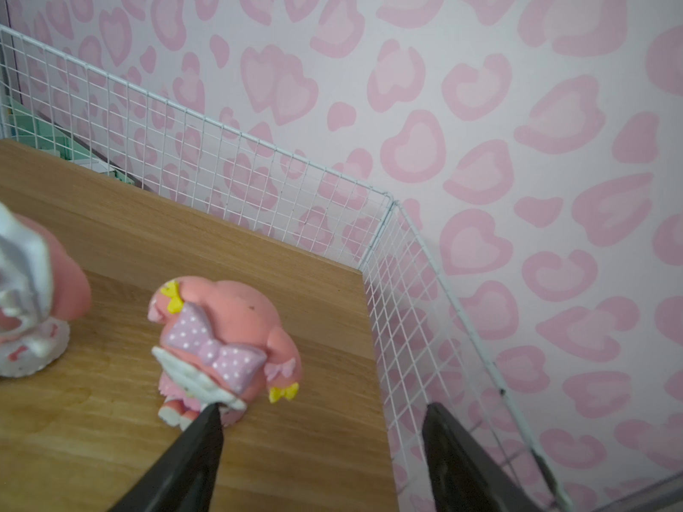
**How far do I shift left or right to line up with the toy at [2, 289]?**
90mm to the left, more or less.

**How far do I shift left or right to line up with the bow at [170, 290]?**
56mm to the left, more or less.

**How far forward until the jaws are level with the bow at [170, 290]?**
About 24mm along the axis.

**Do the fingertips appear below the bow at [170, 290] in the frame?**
Yes.

